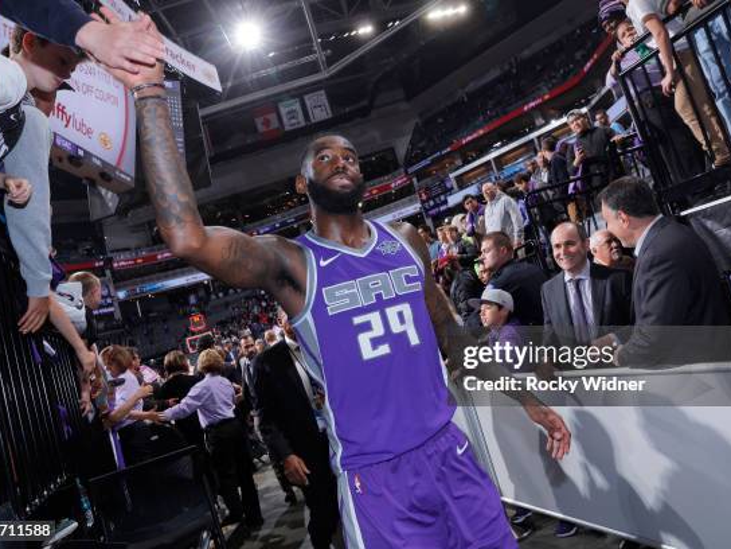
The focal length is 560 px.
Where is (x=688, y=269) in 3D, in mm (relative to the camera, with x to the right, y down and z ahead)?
(1755, -26, 3000)

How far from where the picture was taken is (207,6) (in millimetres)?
13110

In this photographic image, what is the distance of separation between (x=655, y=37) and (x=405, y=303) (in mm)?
3169

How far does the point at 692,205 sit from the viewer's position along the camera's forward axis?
4.32 meters

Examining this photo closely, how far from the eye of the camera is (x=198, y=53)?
49.3 feet

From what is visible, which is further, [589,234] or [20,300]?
[589,234]

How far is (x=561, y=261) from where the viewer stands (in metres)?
3.95

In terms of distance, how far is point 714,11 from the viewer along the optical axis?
3.64 meters

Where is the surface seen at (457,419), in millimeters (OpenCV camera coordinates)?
(767, 1203, 4630)

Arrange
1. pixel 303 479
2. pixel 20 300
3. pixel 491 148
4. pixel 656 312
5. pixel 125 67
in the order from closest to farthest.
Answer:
pixel 125 67
pixel 20 300
pixel 656 312
pixel 303 479
pixel 491 148

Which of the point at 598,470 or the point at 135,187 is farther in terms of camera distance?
the point at 135,187

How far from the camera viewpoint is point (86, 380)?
2.62 meters

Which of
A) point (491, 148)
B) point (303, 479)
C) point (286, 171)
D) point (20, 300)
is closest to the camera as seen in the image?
point (20, 300)

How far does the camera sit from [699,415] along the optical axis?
108 inches

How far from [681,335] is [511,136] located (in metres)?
24.8

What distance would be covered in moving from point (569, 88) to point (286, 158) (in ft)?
52.4

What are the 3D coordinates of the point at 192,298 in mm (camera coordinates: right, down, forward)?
(-12072, 1642, 39149)

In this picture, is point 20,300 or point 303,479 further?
point 303,479

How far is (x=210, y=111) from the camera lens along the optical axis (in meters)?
14.3

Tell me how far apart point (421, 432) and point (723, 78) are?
3425mm

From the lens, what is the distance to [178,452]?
3.92 meters

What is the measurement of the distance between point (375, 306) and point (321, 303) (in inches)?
8.3

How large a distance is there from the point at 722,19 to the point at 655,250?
205 centimetres
